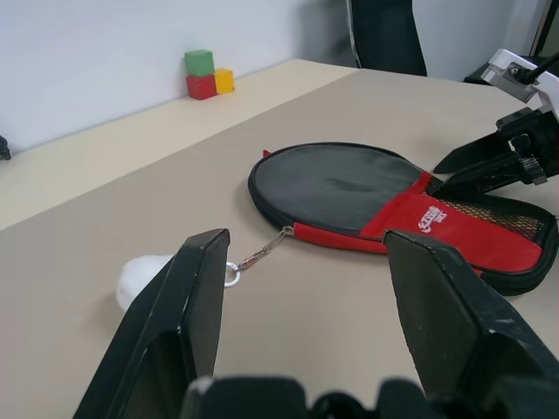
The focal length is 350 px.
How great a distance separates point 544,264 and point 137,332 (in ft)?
0.924

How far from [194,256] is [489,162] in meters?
0.304

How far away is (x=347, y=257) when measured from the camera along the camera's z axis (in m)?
0.269

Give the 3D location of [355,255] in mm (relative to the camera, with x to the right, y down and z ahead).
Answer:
(61, 33, 272)

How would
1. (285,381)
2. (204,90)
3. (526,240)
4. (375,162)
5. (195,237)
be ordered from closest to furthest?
(285,381)
(195,237)
(526,240)
(375,162)
(204,90)

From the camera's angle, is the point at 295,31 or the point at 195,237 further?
the point at 295,31

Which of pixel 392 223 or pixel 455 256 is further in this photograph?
pixel 392 223

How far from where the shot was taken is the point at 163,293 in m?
0.066

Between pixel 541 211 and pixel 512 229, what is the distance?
0.041m

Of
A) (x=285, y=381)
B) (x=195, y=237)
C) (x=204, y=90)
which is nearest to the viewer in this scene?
(x=285, y=381)

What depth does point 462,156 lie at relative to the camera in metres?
0.347

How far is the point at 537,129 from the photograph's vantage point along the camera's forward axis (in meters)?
0.268

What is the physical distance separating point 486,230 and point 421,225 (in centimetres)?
4.9

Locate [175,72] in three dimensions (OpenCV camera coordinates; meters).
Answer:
(-0.192, -0.263, 0.629)

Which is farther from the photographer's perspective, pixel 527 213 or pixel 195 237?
pixel 527 213

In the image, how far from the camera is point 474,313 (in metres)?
0.062

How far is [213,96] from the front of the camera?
0.636m

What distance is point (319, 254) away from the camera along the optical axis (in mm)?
273

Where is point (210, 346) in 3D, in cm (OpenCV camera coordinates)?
(-1.5, 2.9, 7.3)

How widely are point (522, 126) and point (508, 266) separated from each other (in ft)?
0.390

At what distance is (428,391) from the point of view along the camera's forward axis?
74 mm

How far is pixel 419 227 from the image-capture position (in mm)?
280

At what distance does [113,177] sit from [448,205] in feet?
1.195
